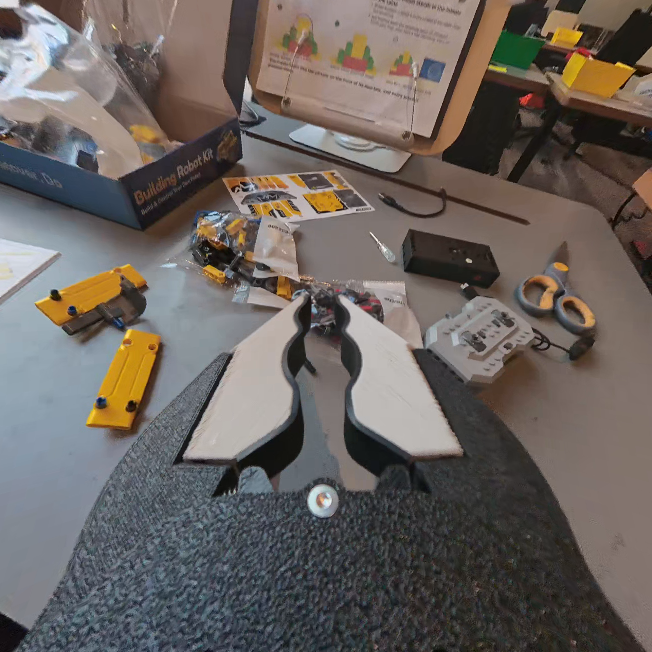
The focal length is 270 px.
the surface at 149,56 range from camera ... 37.9 cm
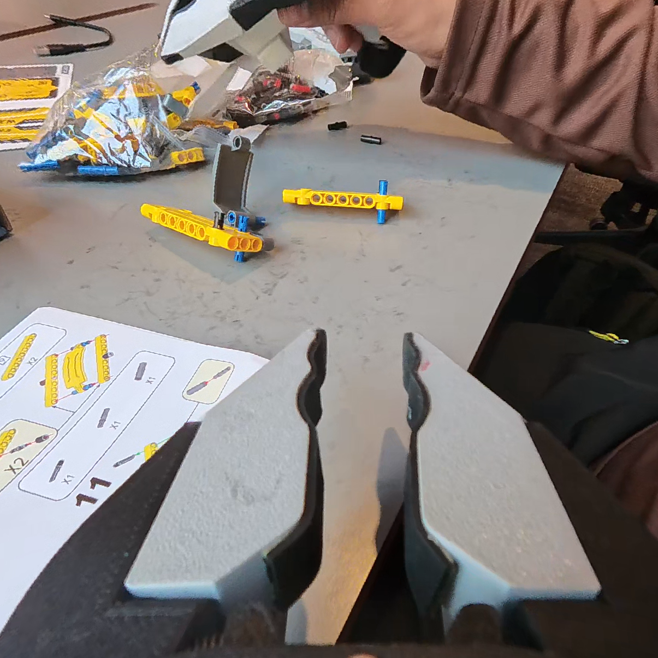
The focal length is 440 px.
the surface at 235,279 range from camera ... 24.4 cm
